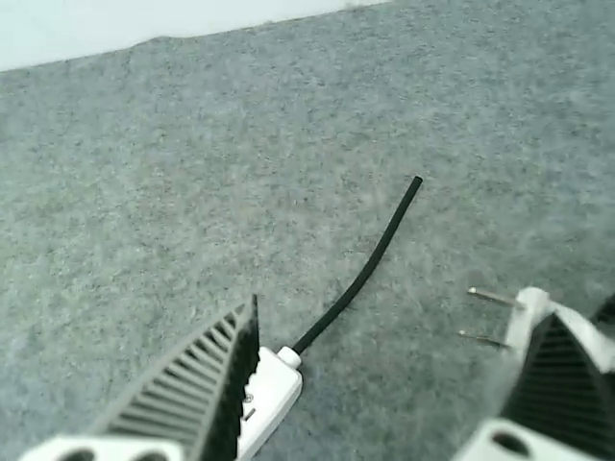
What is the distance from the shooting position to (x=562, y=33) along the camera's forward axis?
33.8 cm

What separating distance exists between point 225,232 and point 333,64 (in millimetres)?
173

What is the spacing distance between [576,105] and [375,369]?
22.9 cm

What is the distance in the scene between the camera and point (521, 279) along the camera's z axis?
0.763 feet

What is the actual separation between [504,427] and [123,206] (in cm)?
28.3

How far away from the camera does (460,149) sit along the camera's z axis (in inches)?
11.34

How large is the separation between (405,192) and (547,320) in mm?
175

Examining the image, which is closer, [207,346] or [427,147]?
[207,346]

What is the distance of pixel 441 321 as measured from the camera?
0.226 m

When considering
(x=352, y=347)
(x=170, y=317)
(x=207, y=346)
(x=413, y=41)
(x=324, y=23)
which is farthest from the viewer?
(x=324, y=23)

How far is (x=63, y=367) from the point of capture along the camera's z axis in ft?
0.789

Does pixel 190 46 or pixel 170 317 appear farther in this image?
pixel 190 46

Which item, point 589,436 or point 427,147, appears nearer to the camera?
point 589,436

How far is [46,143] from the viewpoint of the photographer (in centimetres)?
34.8

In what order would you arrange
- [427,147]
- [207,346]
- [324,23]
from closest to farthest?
[207,346], [427,147], [324,23]

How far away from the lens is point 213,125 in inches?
13.12

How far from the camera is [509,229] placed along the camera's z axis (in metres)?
0.250

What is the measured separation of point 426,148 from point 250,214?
0.126 meters

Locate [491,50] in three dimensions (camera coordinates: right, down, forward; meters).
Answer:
(0.144, -0.140, 0.338)

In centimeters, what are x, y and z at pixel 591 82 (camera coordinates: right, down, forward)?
(20.2, -10.5, 30.6)

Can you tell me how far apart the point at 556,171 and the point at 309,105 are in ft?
0.572

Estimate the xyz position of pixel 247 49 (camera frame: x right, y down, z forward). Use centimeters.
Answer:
(-5.1, -15.9, 38.1)

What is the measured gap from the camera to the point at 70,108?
0.369m
